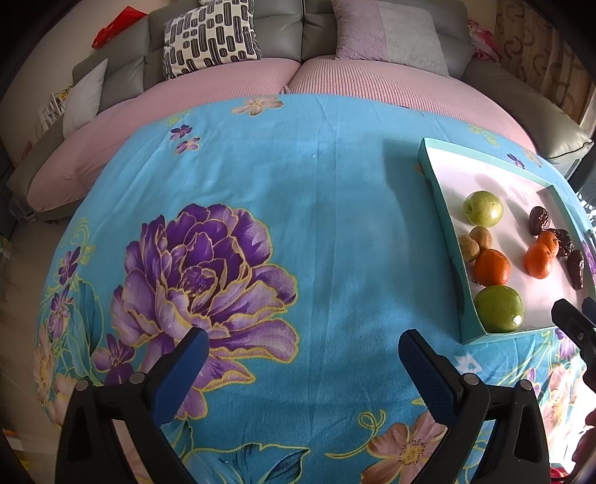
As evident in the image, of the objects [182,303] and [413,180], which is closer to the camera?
[182,303]

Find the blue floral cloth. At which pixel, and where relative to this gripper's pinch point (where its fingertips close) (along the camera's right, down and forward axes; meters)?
(261,186), offset (-0.041, -0.112, 0.091)

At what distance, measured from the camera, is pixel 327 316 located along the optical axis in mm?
157

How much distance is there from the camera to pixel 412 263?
0.568 ft

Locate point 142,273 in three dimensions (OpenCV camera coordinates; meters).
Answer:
(-0.149, 0.010, 0.176)

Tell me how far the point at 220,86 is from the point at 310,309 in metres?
0.58

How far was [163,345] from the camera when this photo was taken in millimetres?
146

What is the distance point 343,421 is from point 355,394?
20 millimetres

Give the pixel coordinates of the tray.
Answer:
(443, 209)

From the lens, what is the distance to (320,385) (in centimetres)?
13.3

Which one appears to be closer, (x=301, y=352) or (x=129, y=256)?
(x=301, y=352)

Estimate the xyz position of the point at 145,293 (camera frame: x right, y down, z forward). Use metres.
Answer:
(-0.138, 0.028, 0.167)

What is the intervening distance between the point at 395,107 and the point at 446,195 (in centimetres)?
22.5

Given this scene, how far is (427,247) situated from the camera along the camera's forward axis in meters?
0.18

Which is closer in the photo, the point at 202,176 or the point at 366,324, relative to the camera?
the point at 366,324

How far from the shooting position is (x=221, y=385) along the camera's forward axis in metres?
0.13

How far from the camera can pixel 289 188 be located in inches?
8.59

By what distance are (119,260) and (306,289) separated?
7.65 inches

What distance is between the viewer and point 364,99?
321 mm
